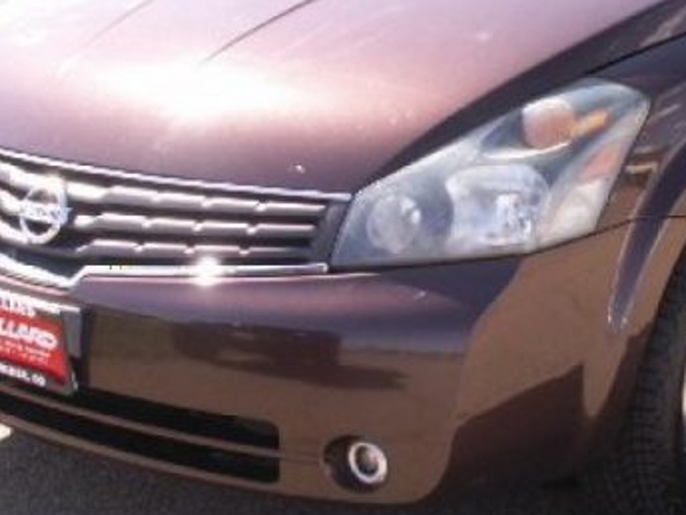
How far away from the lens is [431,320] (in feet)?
10.1

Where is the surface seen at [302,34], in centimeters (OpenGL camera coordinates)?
(-9, 47, -359)

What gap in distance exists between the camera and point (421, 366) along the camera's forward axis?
10.2ft

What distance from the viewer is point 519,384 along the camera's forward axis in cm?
317

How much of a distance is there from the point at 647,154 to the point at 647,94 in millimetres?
133

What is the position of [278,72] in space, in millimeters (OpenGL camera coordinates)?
(-131, 375, -3452)

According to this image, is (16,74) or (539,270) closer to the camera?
(539,270)

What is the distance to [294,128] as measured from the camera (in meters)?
3.29

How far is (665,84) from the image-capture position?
134 inches

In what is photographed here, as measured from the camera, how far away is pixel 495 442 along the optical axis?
126 inches

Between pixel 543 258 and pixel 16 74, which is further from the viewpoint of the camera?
pixel 16 74

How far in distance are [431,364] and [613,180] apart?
53 centimetres

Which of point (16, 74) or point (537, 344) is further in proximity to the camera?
point (16, 74)

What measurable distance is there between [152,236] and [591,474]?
1.03 metres

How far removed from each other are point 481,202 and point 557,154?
0.61ft

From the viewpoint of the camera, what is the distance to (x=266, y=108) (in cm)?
335

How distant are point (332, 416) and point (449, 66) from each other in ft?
2.45

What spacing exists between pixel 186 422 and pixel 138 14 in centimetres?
103

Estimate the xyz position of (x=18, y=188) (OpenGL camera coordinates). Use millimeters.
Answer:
(-651, 141, -3496)

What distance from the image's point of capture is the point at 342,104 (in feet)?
10.9

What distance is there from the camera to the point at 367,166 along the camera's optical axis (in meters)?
3.20
